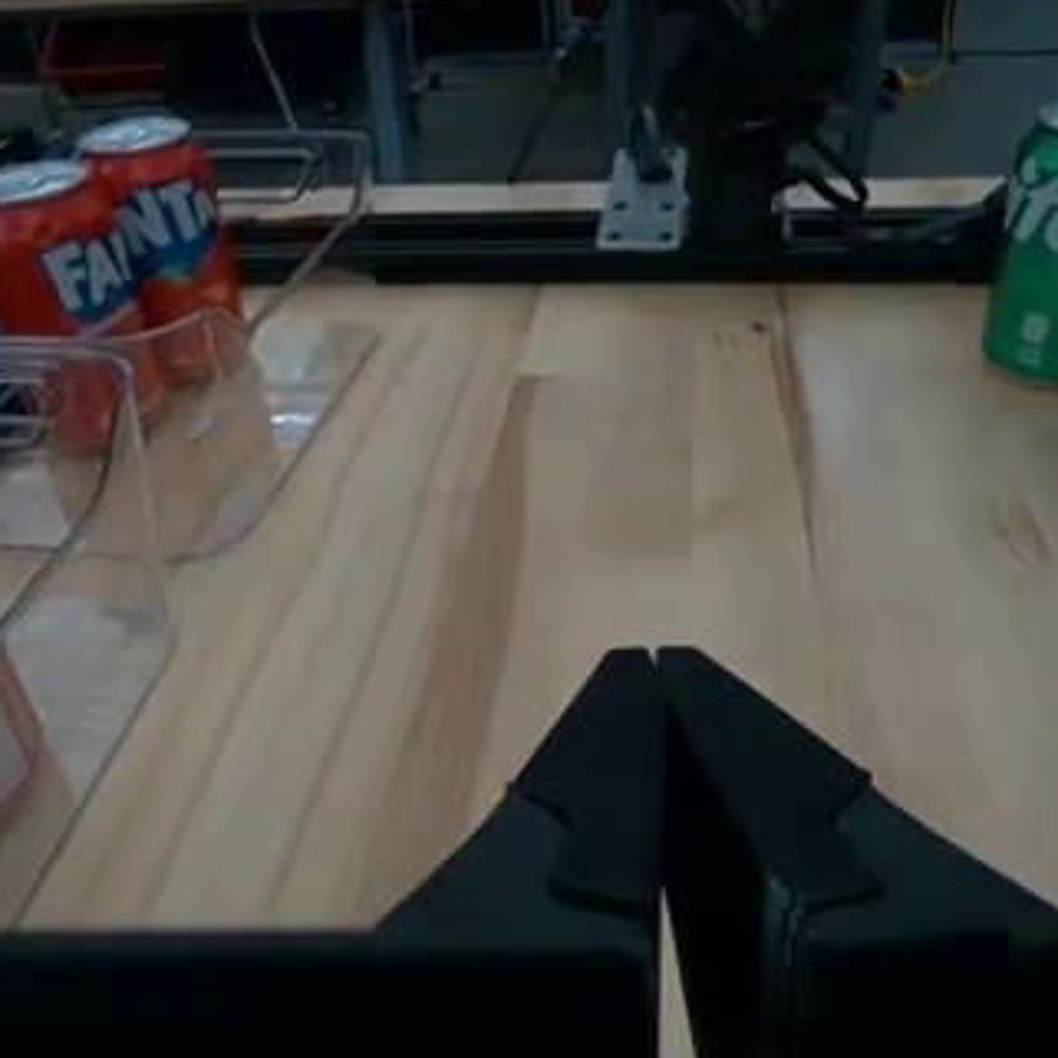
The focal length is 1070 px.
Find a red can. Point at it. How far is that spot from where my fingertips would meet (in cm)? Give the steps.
Where the fingertips would meet: at (640, 701), depth ~ 11.0 cm
Red can: at (149, 163), depth ~ 51.1 cm
Forward = object depth - fingertip depth = 51.1 - 11.0 = 40.1 cm
Right of the fingertips ~ -19.8 cm
Down from the fingertips ~ -18.8 cm
Distance = sqrt(forward**2 + right**2 + down**2) = sqrt(40.1**2 + (-19.8)**2 + (-18.8)**2) = 48.5 cm
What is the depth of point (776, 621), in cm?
39.4
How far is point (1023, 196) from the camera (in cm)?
48.7
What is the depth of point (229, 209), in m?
0.759
